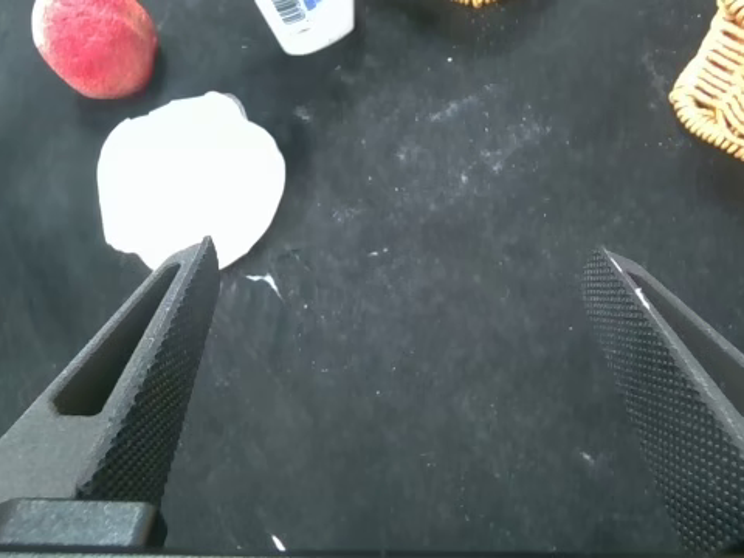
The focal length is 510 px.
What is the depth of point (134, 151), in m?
0.28
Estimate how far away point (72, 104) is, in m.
0.36
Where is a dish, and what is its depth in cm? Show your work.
Pixel: (192, 177)
Endpoints: (98, 182), (284, 178)
Apparent size = √((284 - 98)² + (182 - 178)²) = 186 px
Actual size ≈ 10.5 cm
Distance = focal length · actual size / apparent size = 510 · 10.5 / 186 = 28.8 cm
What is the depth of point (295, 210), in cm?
28.0
